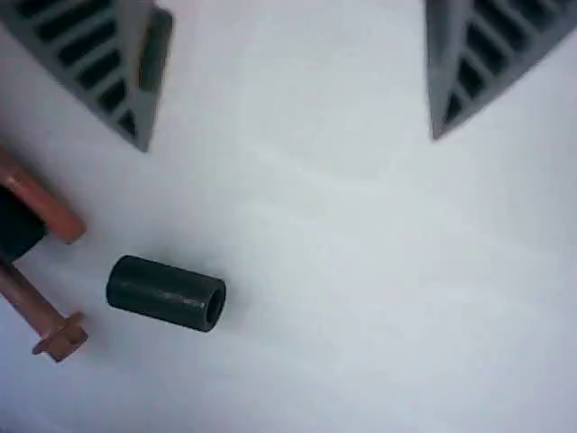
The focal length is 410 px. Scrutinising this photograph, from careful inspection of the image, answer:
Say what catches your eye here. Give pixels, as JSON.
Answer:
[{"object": "sleeve", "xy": [167, 292]}, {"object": "copper-coloured bolt", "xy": [36, 311]}]

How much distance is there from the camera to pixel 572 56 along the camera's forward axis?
17.4 centimetres
